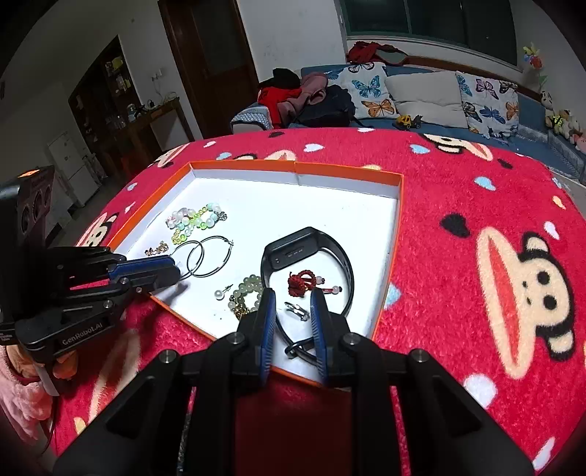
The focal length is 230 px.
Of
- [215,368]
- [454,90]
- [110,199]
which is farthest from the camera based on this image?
[110,199]

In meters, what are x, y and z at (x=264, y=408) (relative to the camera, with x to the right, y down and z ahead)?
(-0.018, 0.106, 0.110)

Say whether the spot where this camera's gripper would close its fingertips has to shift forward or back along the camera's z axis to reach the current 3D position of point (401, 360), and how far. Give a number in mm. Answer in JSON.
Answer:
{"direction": "back", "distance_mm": 60}

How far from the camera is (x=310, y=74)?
127.1 centimetres

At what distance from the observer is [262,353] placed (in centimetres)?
7.5

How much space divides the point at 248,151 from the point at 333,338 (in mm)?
351

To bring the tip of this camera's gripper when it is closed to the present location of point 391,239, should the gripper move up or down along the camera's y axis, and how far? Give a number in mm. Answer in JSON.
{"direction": "up", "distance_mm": 36}

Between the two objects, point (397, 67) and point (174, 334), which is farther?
point (397, 67)

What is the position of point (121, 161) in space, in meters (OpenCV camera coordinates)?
(-2.132, -0.961, 2.058)

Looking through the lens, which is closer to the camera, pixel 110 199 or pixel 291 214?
pixel 291 214

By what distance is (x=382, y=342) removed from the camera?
128mm

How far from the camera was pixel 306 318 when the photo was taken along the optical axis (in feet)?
0.48

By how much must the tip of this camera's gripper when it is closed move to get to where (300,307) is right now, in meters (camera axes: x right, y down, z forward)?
(0.004, 0.011, 0.023)

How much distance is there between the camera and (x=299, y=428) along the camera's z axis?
0.321 feet

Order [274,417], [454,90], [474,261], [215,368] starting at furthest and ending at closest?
1. [454,90]
2. [474,261]
3. [274,417]
4. [215,368]

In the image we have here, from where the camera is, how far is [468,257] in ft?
0.50

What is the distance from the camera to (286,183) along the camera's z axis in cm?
25.8

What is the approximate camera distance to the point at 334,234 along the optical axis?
0.633 feet

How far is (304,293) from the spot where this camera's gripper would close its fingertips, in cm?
2.9

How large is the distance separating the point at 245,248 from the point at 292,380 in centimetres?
12.1

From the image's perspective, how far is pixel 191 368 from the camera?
0.07m

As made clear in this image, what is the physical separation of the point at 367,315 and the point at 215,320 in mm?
112

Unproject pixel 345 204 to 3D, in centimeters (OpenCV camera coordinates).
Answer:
(5.2, -3.4, 21.7)

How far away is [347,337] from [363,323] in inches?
2.56

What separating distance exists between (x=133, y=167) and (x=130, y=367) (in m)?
2.83

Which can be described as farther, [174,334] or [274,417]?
[174,334]

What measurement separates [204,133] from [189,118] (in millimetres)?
272
